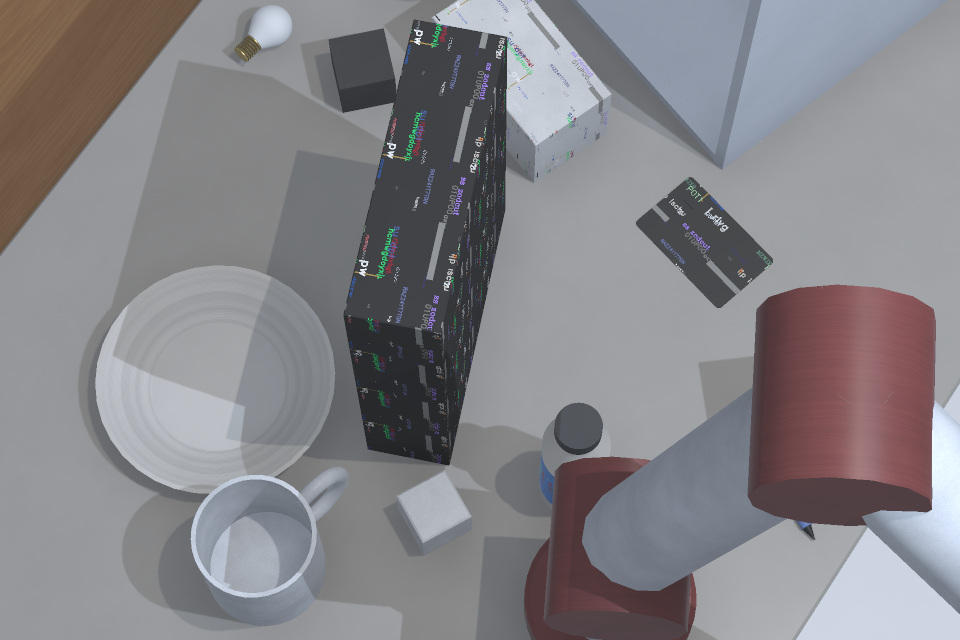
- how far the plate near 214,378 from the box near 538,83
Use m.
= 0.30
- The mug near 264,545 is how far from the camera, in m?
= 1.59
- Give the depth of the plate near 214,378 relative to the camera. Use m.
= 1.62
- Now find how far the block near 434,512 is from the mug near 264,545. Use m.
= 0.12
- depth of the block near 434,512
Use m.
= 1.56
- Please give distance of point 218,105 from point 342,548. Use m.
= 0.34
